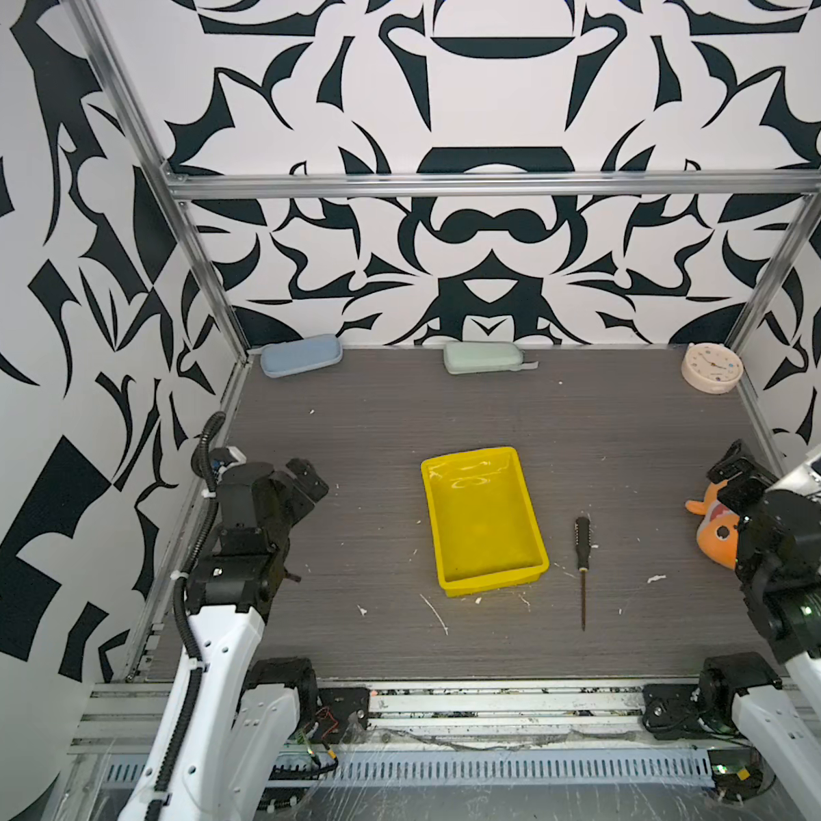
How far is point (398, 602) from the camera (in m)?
0.866
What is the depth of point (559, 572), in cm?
89.6
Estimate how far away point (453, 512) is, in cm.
96.9
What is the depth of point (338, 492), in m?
0.994
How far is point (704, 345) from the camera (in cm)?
119.9
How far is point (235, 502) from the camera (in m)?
0.568
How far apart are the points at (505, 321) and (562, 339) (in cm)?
15.5
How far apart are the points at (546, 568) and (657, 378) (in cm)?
57.0
